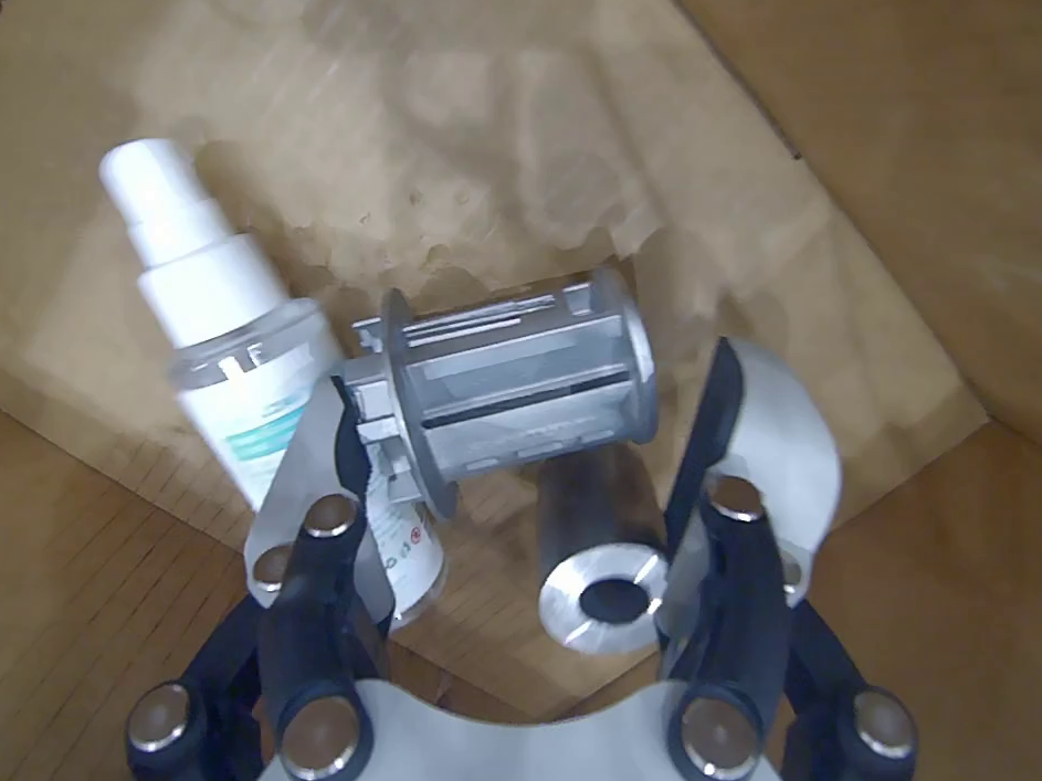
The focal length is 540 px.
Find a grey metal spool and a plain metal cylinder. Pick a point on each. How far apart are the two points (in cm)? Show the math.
Grey metal spool: at (505, 388), depth ≈ 10.7 cm
Plain metal cylinder: at (593, 592), depth ≈ 12.1 cm
Offset across the image ≈ 5.0 cm
Depth offset = 12.1 - 10.7 = 1.4 cm
Straight-line distance = √(offset across the image² + depth offset²) = √(5.0² + 1.4²) = 5.2 cm
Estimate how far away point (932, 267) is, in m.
0.124
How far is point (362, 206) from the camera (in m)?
0.144
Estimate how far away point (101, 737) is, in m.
0.131
